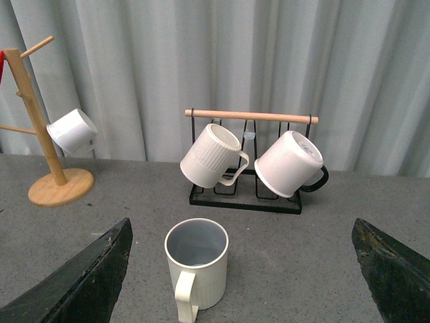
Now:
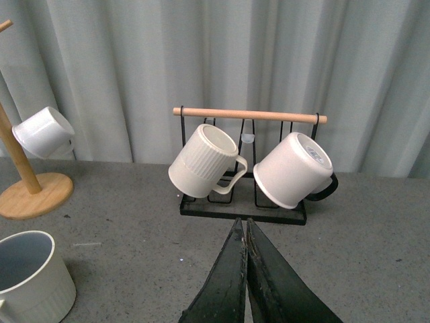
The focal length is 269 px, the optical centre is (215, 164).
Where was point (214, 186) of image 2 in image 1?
[220, 178]
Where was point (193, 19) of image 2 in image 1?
[203, 34]
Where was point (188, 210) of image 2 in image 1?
[197, 201]
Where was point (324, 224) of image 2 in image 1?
[317, 213]
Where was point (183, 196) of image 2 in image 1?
[192, 188]
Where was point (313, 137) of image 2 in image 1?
[307, 136]
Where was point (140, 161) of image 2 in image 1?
[152, 160]
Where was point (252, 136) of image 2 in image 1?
[254, 133]
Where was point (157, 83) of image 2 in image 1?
[170, 89]
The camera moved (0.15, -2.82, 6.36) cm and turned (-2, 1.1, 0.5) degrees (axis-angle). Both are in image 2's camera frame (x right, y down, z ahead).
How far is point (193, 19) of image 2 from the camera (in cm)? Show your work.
In image 1: (203, 34)
Lens distortion: small
Corrected for the turn = (203, 34) rotated by (2, -1.1, -0.5) degrees = (196, 22)
Disparity in x = 196 - 193 = 3 px, too small to triangulate
Depth by eye ≈ 46.8 cm
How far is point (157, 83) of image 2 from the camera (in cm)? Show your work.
In image 1: (170, 89)
Lens distortion: small
Corrected for the turn = (170, 89) rotated by (2, -1.1, -0.5) degrees = (163, 79)
Disparity in x = 163 - 157 = 6 px, too small to triangulate
Depth by eye ≈ 52.3 cm
